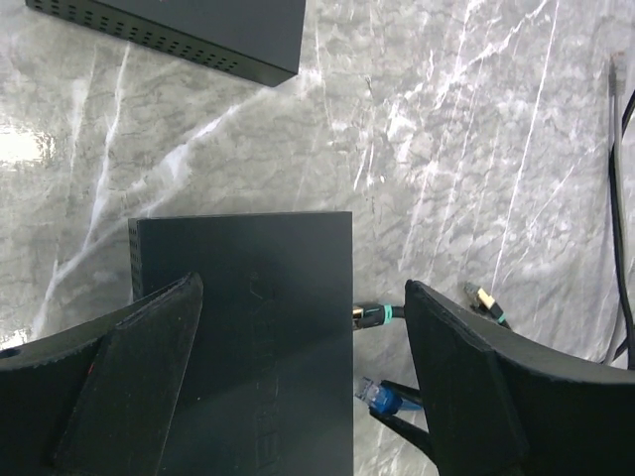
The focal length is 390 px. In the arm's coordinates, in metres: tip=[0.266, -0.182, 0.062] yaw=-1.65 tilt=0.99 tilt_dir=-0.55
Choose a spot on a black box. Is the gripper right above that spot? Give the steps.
Black box: pixel (245, 39)
Where the gripper would land: (269, 278)
Gap right in the image ≈ -0.014 m
Gap up in the image ≈ 0.098 m
Image right, in the arm's axes = (cos(yaw), sin(yaw)) = (cos(-1.65), sin(-1.65)) = (-0.079, -0.997)
Image up, in the arm's axes = (-sin(yaw), cos(yaw)) = (0.997, -0.079)
Move = gap right · image right + gap up · image up = -0.014 · (-0.079, -0.997) + 0.098 · (0.997, -0.079) = (0.099, 0.006) m
Target = tip + move = (0.266, -0.182) + (0.099, 0.006) = (0.365, -0.176) m
Distance to move = √(0.099² + 0.006²) = 0.099 m
Lined up (within 0.02 m)? 0.099 ≥ 0.02, so no
